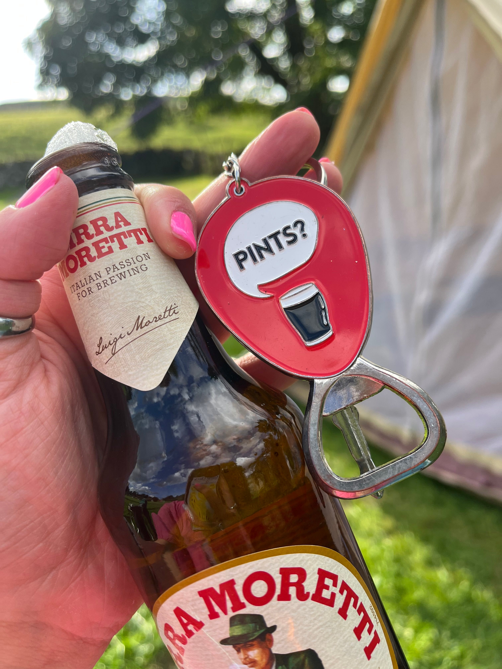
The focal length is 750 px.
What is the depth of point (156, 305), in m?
0.194
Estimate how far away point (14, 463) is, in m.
0.200
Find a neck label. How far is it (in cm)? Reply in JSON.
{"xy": [124, 290], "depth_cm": 19.2}
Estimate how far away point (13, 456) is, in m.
0.200
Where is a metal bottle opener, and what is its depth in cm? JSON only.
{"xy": [308, 312], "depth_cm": 20.2}
